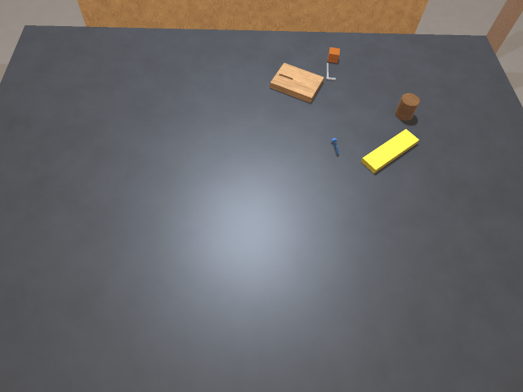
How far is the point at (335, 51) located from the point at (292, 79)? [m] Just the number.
0.116
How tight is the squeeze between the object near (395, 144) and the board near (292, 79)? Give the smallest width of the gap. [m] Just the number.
0.154
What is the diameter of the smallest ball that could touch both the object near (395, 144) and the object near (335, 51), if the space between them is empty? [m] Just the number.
0.209
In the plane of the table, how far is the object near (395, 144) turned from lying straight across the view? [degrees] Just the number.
38
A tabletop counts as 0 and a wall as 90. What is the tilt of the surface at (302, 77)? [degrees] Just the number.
0
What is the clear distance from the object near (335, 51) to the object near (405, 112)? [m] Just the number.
0.159
